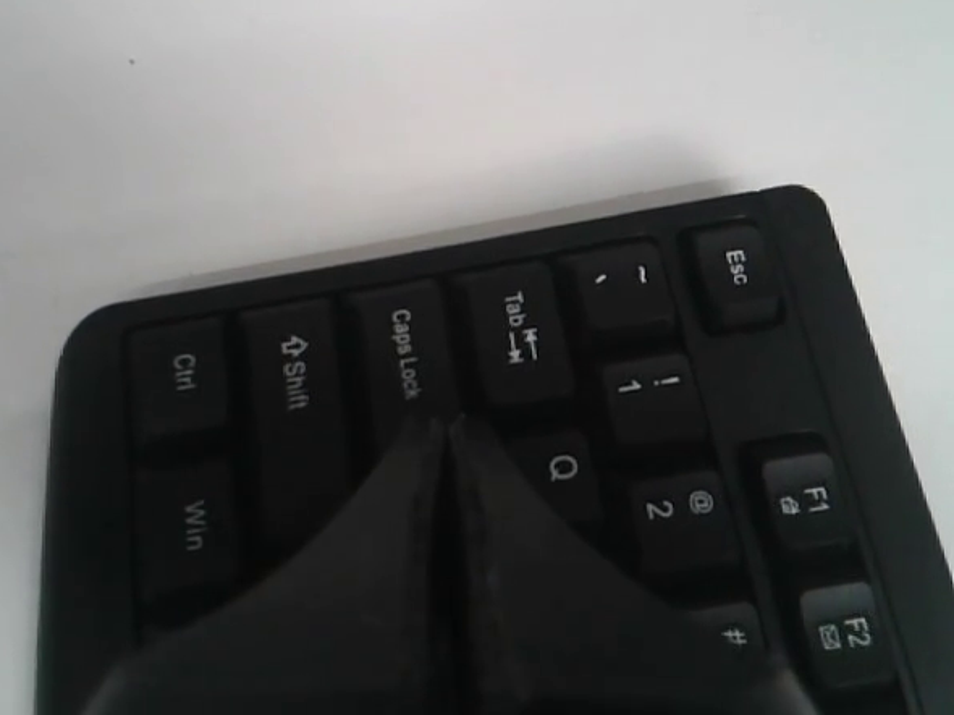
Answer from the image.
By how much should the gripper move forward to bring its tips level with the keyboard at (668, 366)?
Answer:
That'd be 1.7 cm.
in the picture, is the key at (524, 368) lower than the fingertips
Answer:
No.
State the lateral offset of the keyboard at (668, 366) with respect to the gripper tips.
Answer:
That's 3.7 cm right.
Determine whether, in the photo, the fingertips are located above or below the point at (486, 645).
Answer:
In the photo, the fingertips are above the point at (486, 645).
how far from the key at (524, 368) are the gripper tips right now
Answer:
2.8 cm away.
